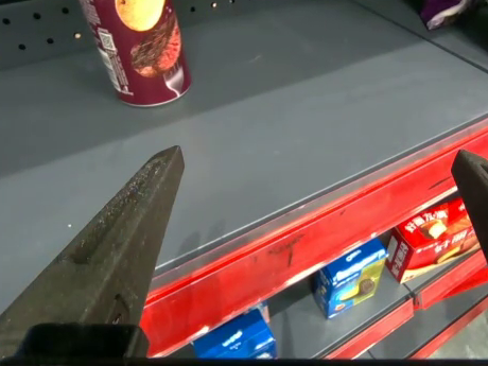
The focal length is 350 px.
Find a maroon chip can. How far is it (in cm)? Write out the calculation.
Pixel: (128, 11)
Opposite edges: (98, 49), (178, 27)
Span in the image = √((178 − 98)² + (49 − 27)²) = 83 px
True span ≈ 5.8 cm
Depth = focal length × true span / span in the image = 350 × 5.8 / 83 = 24.5 cm
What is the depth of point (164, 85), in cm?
26.4
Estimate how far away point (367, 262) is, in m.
0.501
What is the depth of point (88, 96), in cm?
28.1
